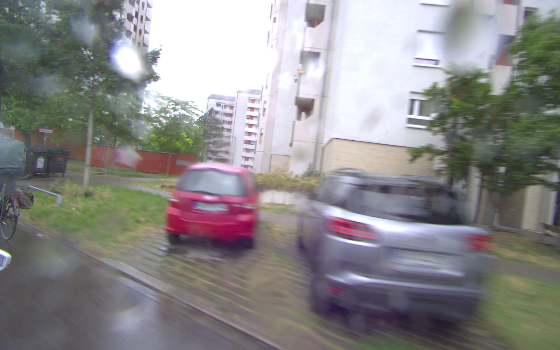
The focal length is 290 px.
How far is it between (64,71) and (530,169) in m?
12.5

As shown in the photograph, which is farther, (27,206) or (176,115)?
(176,115)

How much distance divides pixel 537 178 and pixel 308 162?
1020 cm

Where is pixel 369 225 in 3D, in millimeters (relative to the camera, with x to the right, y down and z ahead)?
(859, 397, 2800)

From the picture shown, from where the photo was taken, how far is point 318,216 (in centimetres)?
358

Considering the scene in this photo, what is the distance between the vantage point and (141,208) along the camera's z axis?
7.61 metres

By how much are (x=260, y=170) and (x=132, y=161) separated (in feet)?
45.3

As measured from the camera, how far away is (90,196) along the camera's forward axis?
26.0 ft

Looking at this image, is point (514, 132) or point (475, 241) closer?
point (475, 241)

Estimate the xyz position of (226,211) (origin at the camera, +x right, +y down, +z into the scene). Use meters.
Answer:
(-0.96, 0.47, 4.99)

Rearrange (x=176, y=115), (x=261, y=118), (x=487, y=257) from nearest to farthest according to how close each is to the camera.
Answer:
(x=487, y=257) < (x=176, y=115) < (x=261, y=118)

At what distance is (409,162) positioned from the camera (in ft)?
36.5

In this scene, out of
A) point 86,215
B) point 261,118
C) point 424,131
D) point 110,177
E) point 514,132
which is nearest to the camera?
point 86,215

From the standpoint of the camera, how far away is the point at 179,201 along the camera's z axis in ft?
16.3

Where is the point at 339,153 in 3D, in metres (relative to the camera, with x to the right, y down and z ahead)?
(2.63, -1.27, 12.93)

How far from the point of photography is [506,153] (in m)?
8.43

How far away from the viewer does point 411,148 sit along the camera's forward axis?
12.8 meters

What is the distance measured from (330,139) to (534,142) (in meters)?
7.67

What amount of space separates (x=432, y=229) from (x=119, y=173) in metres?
24.9

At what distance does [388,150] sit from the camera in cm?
1289

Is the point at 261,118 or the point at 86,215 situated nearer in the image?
the point at 86,215

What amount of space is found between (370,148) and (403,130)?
1.61m

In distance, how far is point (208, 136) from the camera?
239 feet
